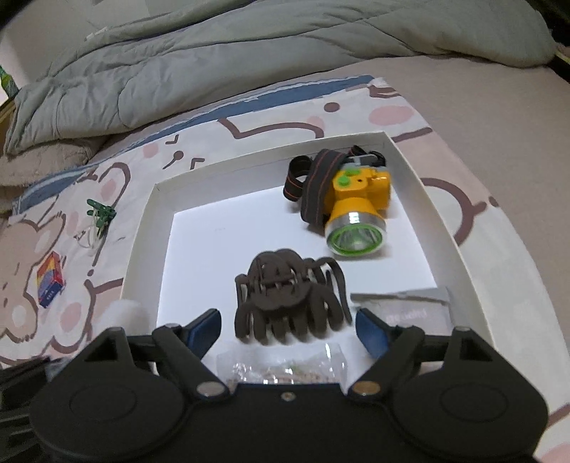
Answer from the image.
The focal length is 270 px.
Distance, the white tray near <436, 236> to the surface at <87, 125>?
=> around 72.6 centimeters
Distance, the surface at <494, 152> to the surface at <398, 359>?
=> around 37.6 centimeters
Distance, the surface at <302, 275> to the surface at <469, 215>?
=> around 17.0 centimeters
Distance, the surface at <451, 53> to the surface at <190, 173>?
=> around 73.0 centimeters
